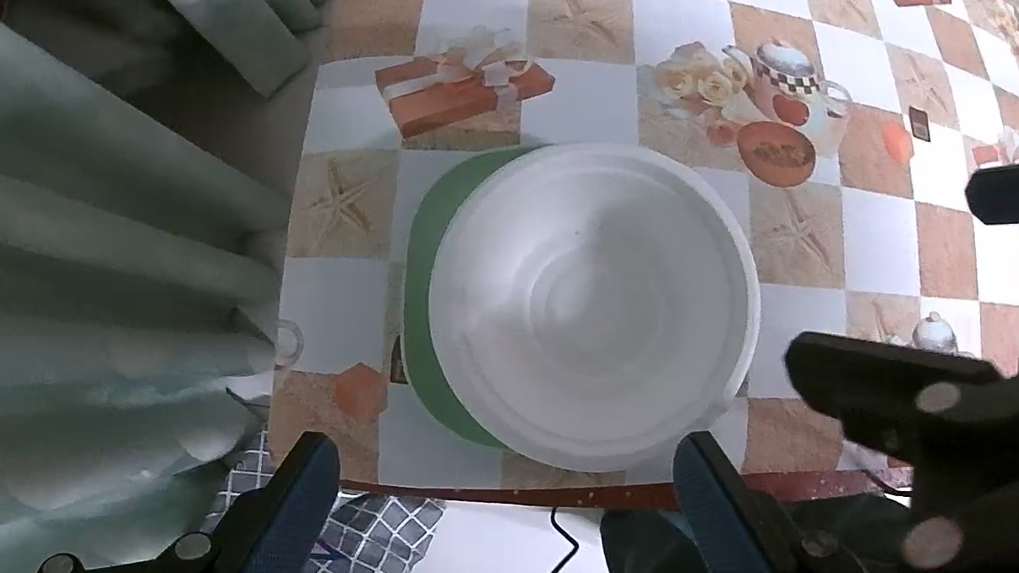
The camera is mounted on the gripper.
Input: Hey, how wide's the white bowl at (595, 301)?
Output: About 4.5 inches.
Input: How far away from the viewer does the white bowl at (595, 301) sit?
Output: About 8.2 inches.
